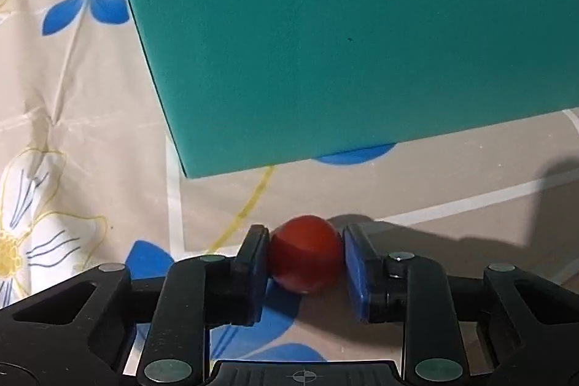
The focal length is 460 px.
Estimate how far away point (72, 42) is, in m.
0.265
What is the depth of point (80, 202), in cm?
18.3
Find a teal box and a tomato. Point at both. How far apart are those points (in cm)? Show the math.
Teal box: pixel (393, 28), depth ≈ 15.3 cm
Tomato: pixel (305, 255), depth ≈ 13.7 cm
Difference across the image ≈ 7.9 cm
Depth difference = 15.3 - 13.7 = 1.6 cm
Distance = √(difference across the image² + depth difference²) = √(7.9² + 1.6²) = 8.1 cm
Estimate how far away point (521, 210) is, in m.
0.175
